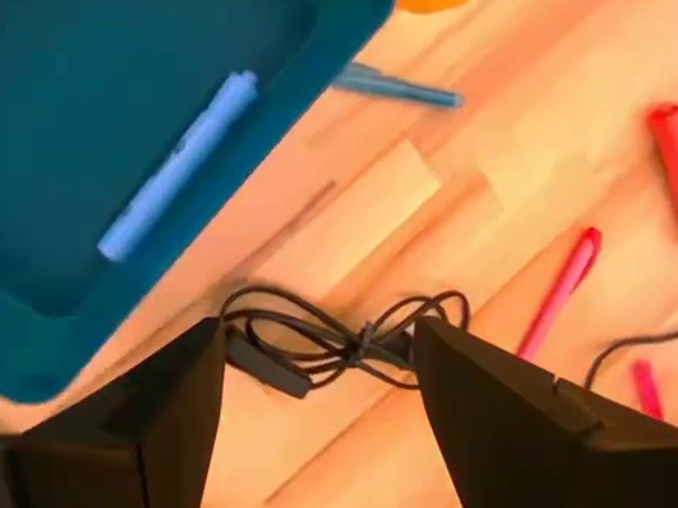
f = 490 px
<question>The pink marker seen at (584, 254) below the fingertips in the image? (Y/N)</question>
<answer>N</answer>
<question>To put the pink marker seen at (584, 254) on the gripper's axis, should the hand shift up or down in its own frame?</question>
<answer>down</answer>
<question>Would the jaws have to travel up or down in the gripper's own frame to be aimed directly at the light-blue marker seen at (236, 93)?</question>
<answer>up</answer>
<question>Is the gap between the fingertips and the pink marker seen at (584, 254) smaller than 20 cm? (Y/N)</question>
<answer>N</answer>
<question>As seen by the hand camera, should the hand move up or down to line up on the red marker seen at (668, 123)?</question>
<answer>up</answer>
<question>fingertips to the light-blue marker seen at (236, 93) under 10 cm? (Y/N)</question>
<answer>N</answer>
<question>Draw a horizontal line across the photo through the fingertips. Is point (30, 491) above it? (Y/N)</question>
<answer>N</answer>
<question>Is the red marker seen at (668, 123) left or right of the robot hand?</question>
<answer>right</answer>
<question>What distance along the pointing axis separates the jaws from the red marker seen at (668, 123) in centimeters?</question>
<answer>approx. 23.8 cm</answer>
